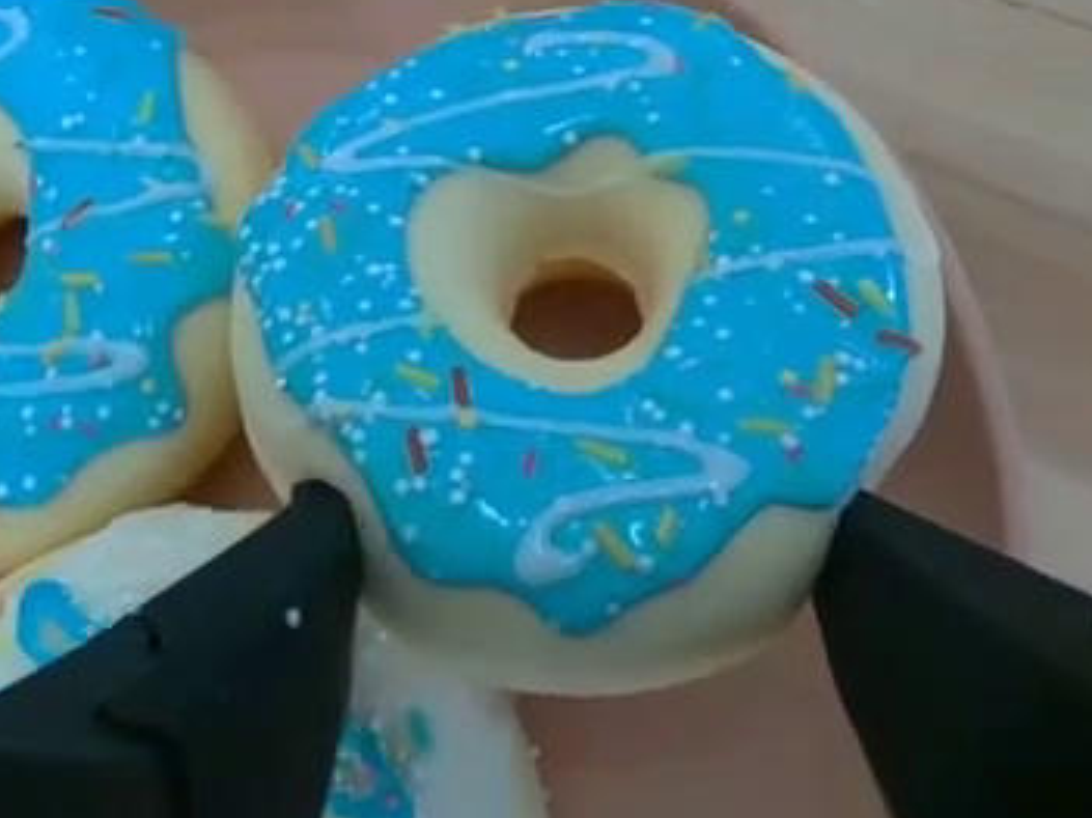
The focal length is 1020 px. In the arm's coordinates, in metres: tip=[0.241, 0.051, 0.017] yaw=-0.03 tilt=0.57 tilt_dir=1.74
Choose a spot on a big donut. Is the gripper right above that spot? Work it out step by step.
Big donut: pixel (598, 496)
Spot straight below the gripper: (587, 520)
Error right in the image ≈ 0.002 m
Error up in the image ≈ 0.001 m
Image right, in the arm's axes = (cos(yaw), sin(yaw)) = (cos(-0.03), sin(-0.03)) = (1.000, -0.030)
Image up, in the arm's axes = (-sin(yaw), cos(yaw)) = (0.030, 1.000)
Move = error right × image right + error up × image up = 0.002 × (1.000, -0.030) + 0.001 × (0.030, 1.000) = (0.002, 0.001) m
Goal = tip + move = (0.241, 0.051) + (0.002, 0.001) = (0.243, 0.052) m
Length of the move = √(0.002² + 0.001²) = 0.002 m
Lined up (within 0.02 m)? 0.002 < 0.02, so yes
